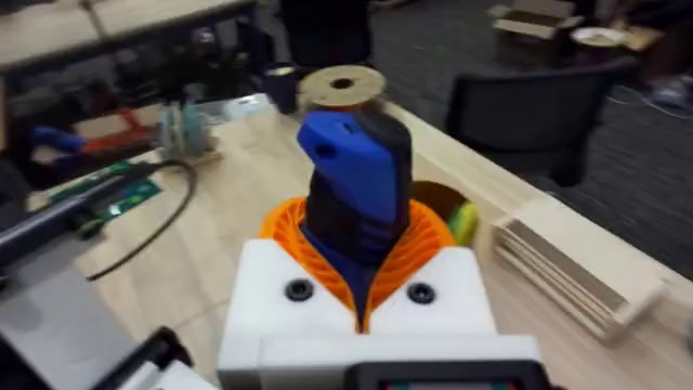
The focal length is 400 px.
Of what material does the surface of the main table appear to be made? The surface of the table appears to be made of light-coloured wood.
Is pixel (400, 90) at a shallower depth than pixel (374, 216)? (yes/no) no
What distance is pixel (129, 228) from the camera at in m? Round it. 0.7
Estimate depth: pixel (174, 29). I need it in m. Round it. 2.0
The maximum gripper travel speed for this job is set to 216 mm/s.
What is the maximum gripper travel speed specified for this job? The maximum gripper travel speed specified is 216 mm/s.
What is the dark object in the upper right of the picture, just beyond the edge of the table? A black office chair
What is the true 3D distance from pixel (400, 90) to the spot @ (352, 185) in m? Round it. 2.8
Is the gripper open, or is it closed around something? The gripper is closed around a blue and black object.
